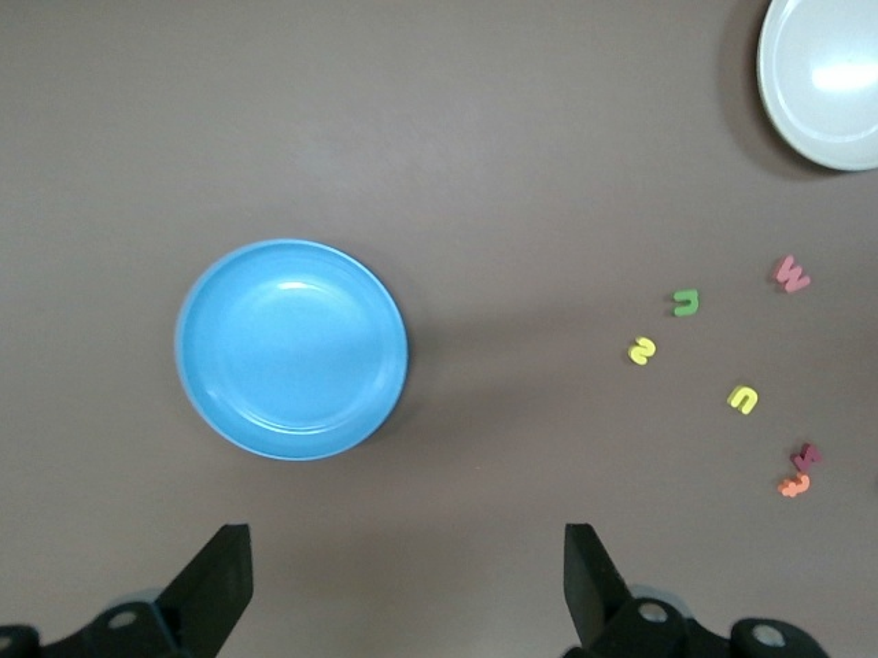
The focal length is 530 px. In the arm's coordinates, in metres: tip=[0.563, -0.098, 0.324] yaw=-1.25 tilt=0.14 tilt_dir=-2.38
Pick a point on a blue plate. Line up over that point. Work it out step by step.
Blue plate: pixel (291, 346)
Going straight down, the gripper lands at: (409, 325)
Gap right in the picture ≈ -0.107 m
Gap up in the picture ≈ -0.014 m
Picture right, in the arm's axes = (cos(yaw), sin(yaw)) = (cos(-1.25), sin(-1.25)) = (0.315, -0.949)
Picture up, in the arm's axes = (-sin(yaw), cos(yaw)) = (0.949, 0.315)
Move = gap right × picture right + gap up × picture up = -0.107 × (0.315, -0.949) + (-0.014) × (0.949, 0.315) = (-0.047, 0.097) m
Target = tip + move = (0.563, -0.098) + (-0.047, 0.097) = (0.516, -0.001) m
Distance to move = √((-0.047)² + 0.097²) = 0.108 m
Lined up before moving (within 0.02 m)? 0.108 ≥ 0.02, so no
